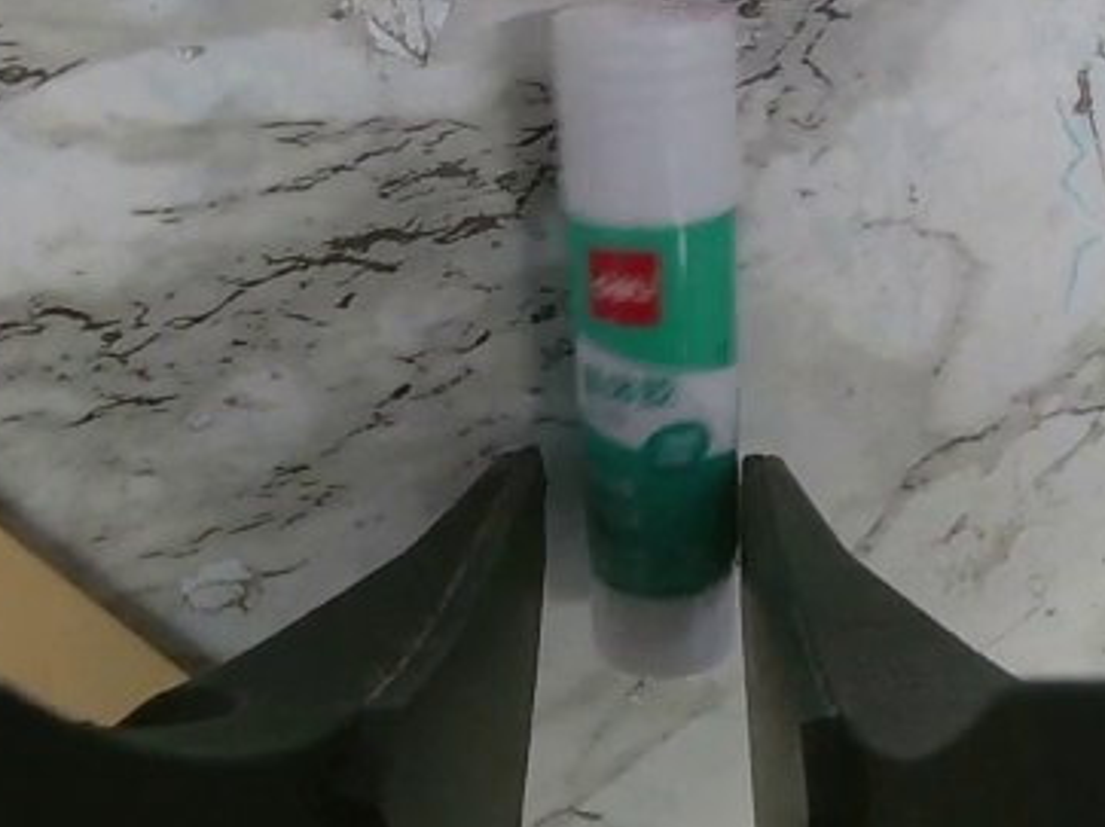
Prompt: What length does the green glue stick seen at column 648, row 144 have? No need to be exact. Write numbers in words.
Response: eight centimetres

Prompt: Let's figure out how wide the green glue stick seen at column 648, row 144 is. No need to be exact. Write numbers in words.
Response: two centimetres

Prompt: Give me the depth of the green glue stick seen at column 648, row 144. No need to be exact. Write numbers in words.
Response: thirteen centimetres

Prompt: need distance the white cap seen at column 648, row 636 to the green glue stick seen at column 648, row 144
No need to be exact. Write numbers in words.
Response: six centimetres

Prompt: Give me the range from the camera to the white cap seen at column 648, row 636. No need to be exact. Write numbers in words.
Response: fifteen centimetres

